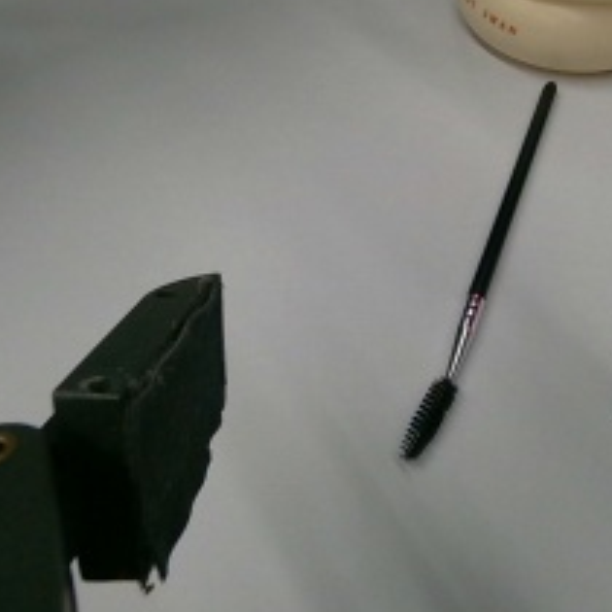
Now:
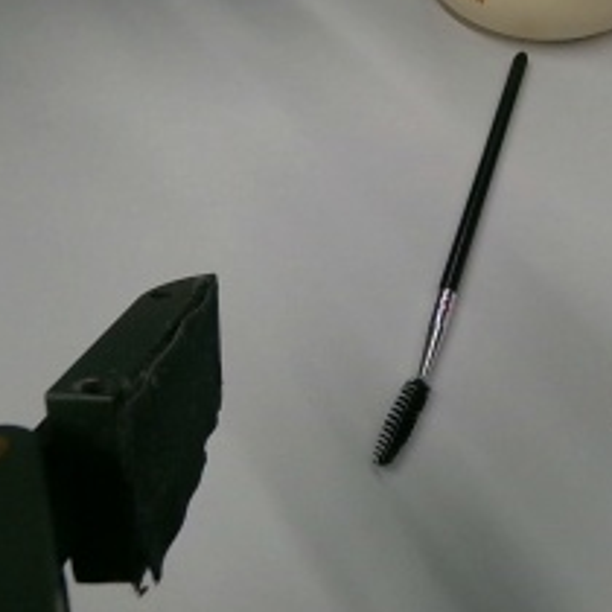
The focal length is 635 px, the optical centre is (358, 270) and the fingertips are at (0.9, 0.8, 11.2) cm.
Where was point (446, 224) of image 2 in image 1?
[474, 236]
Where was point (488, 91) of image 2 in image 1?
[517, 118]
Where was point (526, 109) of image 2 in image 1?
[554, 134]
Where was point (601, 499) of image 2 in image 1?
out of view
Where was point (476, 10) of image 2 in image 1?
[508, 41]
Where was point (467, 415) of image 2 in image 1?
[493, 415]
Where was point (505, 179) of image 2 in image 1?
[534, 196]
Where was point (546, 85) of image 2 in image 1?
[574, 113]
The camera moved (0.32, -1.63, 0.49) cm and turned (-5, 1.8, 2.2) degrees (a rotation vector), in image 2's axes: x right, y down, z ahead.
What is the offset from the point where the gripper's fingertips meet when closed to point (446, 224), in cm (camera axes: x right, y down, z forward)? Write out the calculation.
In image 1: (474, 236)
Lens distortion: small
With the camera's turn undone = (474, 236) rotated by (5, -1.8, -2.2) degrees = (452, 176)
Parallax in y = 176 - 224 = -48 px
Pixels from centre = 176 - 270 = -94 px
Depth = (focal length * move down - pixels from centre * move ahead) / parallax = (635 * (-1.63) - (-94) * 0.49) / (-48) = (-1035.05 - (-46.06)) / (-48) = -988.99 / (-48) = 20.6 cm
Right of the camera = (x - centre x) * depth / focal length = (446 - 358) * 20.6 / 635 = 2.9 cm
Down from the camera = (y - centre y) * depth / focal length = (224 - 270) * 20.6 / 635 = -1.5 cm
From the fingertips = (right, down, depth) - fingertips = (2.9, -1.5, 20.6) - (0.9, 0.8, 11.2) = (2.0, -2.3, 9.4) cm
Between the fingers? no
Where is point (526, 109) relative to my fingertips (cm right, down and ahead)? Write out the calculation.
In image 1: (554, 134)
Lens distortion: small
With the camera's turn undone = (554, 134) rotated by (5, -1.8, -2.2) degrees = (530, 69)
Parallax in y = 69 - 109 = -40 px
Pixels from centre = 69 - 270 = -201 px
Depth = (focal length * move down - pixels from centre * move ahead) / parallax = (635 * (-1.63) - (-201) * 0.49) / (-40) = (-1035.05 - (-98.49)) / (-40) = -936.56 / (-40) = 23.4 cm
Right of the camera = (x - centre x) * depth / focal length = (526 - 358) * 23.4 / 635 = 6.2 cm
Down from the camera = (y - centre y) * depth / focal length = (109 - 270) * 23.4 / 635 = -5.9 cm
From the fingertips = (right, down, depth) - fingertips = (6.2, -5.9, 23.4) - (0.9, 0.8, 11.2) = (5.3, -6.7, 12.2) cm
Between the fingers? no
